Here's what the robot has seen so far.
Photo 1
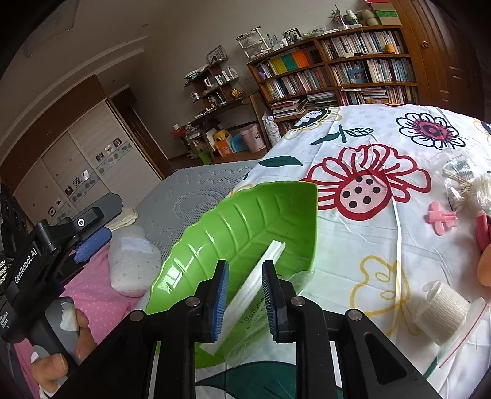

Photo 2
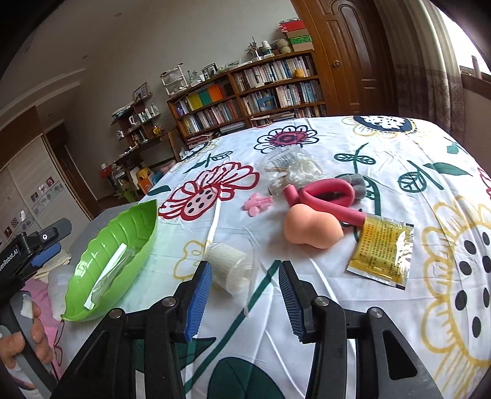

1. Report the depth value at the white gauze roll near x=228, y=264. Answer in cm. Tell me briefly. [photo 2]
Somewhere near 15.1cm.
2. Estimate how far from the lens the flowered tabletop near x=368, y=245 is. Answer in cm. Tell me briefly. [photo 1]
16.0cm, roughly.
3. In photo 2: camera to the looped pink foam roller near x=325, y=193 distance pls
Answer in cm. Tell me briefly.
The camera is 19.0cm from the looped pink foam roller near x=325, y=193.
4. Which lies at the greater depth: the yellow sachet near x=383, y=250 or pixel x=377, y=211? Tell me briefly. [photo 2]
Pixel x=377, y=211.
